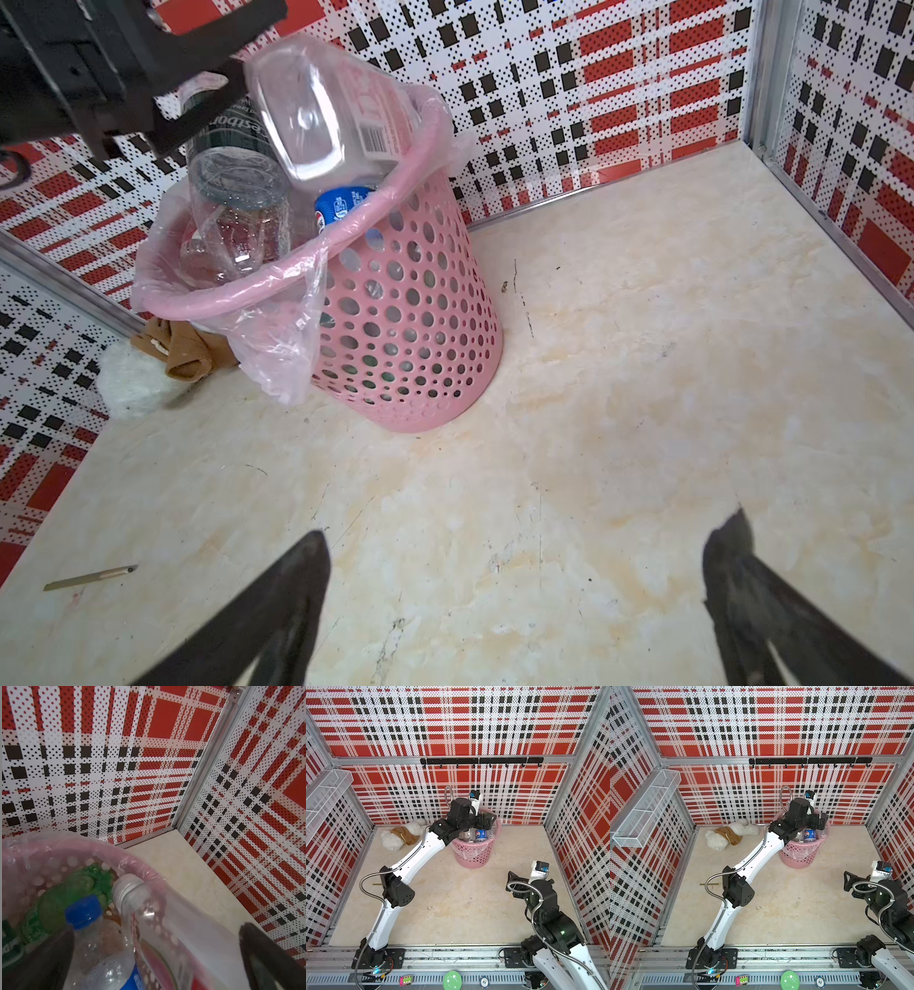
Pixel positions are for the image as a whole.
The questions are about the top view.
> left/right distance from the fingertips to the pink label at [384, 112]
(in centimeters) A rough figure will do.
left 9
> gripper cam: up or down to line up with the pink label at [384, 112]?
up
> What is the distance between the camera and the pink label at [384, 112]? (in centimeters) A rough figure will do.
26
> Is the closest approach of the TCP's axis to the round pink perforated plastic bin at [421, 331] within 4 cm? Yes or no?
No.
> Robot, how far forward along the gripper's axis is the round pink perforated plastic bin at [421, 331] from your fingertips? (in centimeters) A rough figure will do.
23
